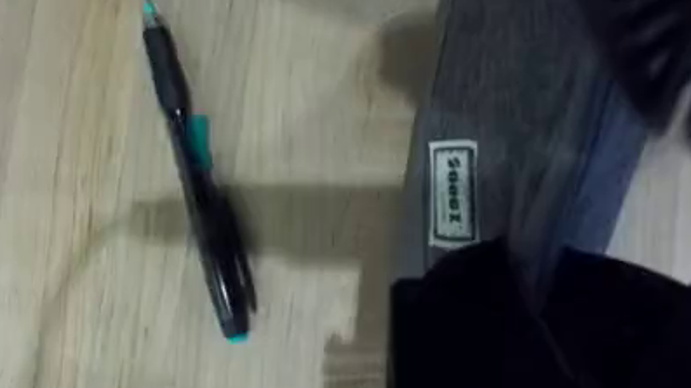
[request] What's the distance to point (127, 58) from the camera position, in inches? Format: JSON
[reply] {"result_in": 10.5}
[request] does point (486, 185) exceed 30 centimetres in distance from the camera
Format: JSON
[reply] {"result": false}
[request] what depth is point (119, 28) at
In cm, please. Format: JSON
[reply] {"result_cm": 26.9}
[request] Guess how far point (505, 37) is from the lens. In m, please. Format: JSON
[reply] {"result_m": 0.174}
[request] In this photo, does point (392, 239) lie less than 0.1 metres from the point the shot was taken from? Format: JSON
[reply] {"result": false}
